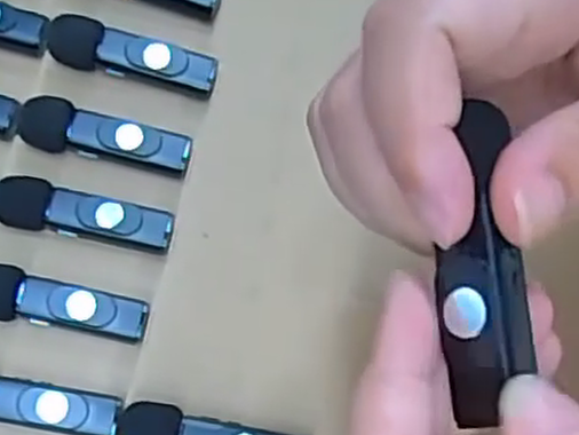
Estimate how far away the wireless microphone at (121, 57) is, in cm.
33.2
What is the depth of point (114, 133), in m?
0.317
